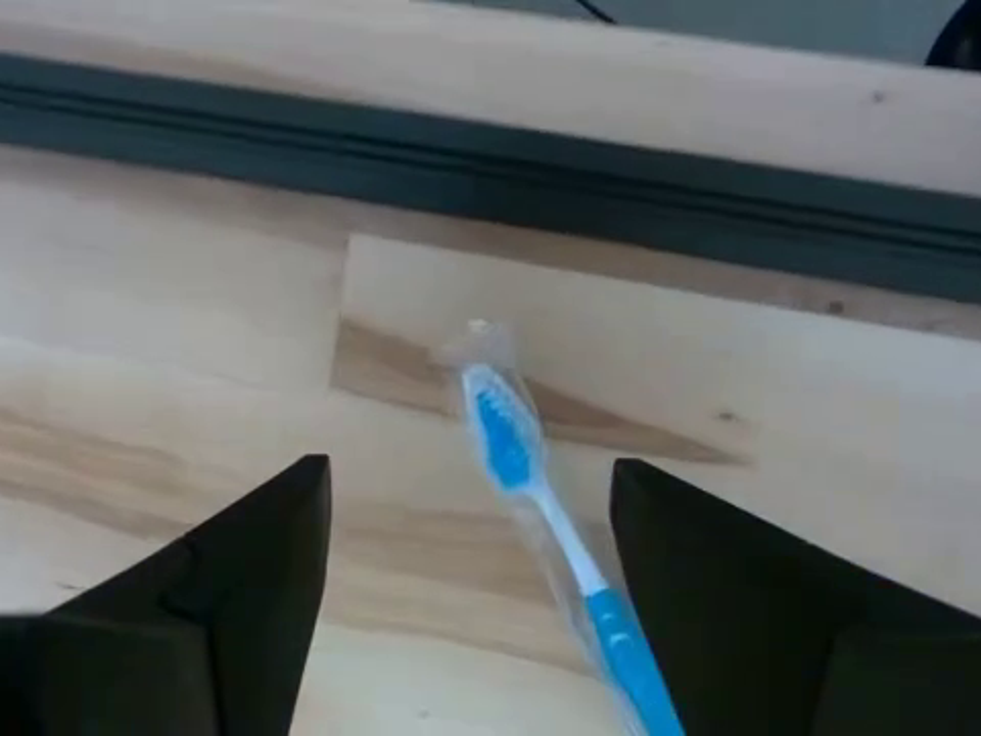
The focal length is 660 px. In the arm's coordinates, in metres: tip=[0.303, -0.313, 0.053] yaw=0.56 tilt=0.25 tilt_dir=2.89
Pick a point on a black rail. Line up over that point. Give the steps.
Black rail: at (368, 154)
Where the gripper would land: (492, 404)
Offset right in the picture ≈ -0.029 m
Offset up in the picture ≈ 0.059 m
Picture right, in the arm's axes = (cos(yaw), sin(yaw)) = (cos(0.56), sin(0.56)) = (0.847, 0.531)
Picture up, in the arm's axes = (-sin(yaw), cos(yaw)) = (-0.531, 0.847)
Move = offset right * picture right + offset up * picture up = -0.029 * (0.847, 0.531) + 0.059 * (-0.531, 0.847) = (-0.056, 0.035) m
Target = tip + move = (0.303, -0.313) + (-0.056, 0.035) = (0.247, -0.278) m
Length of the move = sqrt((-0.056)^2 + 0.035^2) = 0.066 m
Lined up already (within 0.02 m)? 0.066 >= 0.02, so no
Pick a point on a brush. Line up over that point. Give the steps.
Brush: at (542, 501)
Where the gripper would land: (492, 404)
Offset right in the picture ≈ 0.013 m
Offset up in the picture ≈ -0.026 m
Picture right, in the arm's axes = (cos(yaw), sin(yaw)) = (cos(0.56), sin(0.56)) = (0.847, 0.531)
Picture up, in the arm's axes = (-sin(yaw), cos(yaw)) = (-0.531, 0.847)
Move = offset right * picture right + offset up * picture up = 0.013 * (0.847, 0.531) + (-0.026) * (-0.531, 0.847) = (0.025, -0.015) m
Target = tip + move = (0.303, -0.313) + (0.025, -0.015) = (0.328, -0.328) m
Length of the move = sqrt(0.025^2 + (-0.015)^2) = 0.029 m
Lined up already (within 0.02 m)? 0.029 >= 0.02, so no
